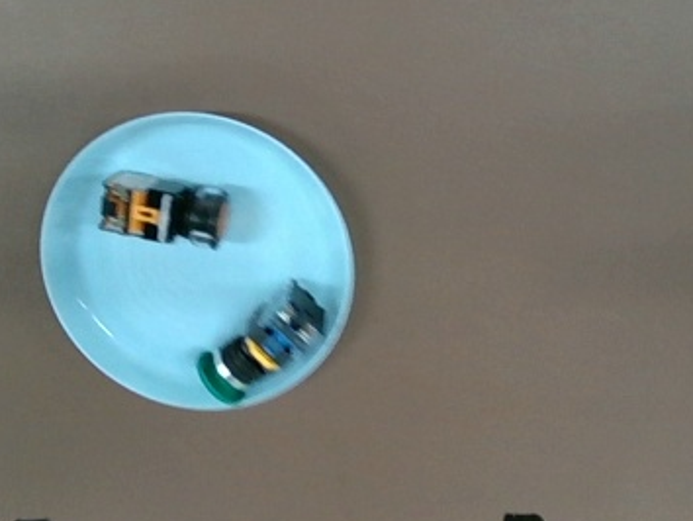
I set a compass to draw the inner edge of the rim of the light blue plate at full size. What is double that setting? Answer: approximately 17.7 centimetres
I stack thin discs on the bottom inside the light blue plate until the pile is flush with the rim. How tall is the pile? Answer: approximately 1.5 centimetres
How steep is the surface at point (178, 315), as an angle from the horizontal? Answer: approximately 1°
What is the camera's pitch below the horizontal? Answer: approximately 71°
